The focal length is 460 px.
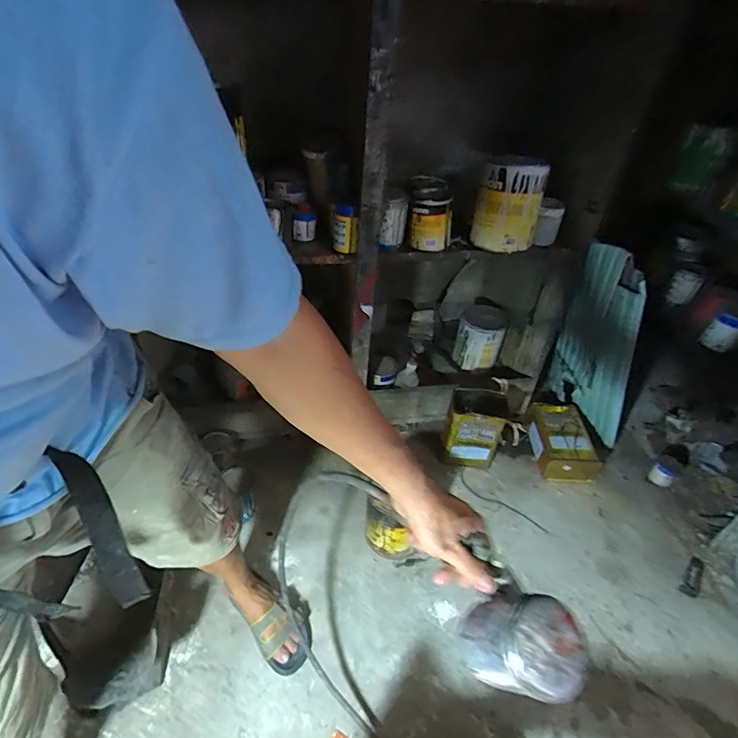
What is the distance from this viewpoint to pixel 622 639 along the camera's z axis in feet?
3.646

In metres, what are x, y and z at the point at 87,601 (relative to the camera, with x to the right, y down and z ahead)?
(-0.658, 0.544, 1.073)

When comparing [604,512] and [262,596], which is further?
[604,512]

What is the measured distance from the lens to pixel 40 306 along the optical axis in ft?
0.741

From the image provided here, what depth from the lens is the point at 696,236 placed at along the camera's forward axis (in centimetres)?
158.3

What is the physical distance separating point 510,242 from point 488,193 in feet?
0.433

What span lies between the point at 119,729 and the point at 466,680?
0.727 metres

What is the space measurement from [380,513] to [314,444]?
33.6cm

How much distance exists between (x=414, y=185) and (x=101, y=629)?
1.343 metres

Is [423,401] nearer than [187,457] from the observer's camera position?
No

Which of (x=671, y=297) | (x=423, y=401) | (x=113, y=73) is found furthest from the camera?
(x=671, y=297)

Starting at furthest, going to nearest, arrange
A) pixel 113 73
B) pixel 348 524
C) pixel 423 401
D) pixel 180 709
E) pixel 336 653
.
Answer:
pixel 423 401
pixel 348 524
pixel 336 653
pixel 180 709
pixel 113 73

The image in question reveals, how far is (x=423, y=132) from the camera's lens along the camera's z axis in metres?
1.278

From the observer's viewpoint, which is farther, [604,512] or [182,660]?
[604,512]

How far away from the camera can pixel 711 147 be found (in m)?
1.547

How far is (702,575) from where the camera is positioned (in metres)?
1.262

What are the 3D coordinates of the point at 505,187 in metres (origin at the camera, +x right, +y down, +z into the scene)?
(0.334, -0.444, 1.122)

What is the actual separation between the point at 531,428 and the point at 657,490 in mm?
428

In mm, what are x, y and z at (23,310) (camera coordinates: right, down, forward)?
(-166, -28, 221)

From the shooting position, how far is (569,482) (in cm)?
143.9

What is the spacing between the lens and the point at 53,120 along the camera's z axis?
0.525 feet

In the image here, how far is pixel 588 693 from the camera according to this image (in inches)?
39.96

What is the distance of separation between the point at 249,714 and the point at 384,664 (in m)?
0.304
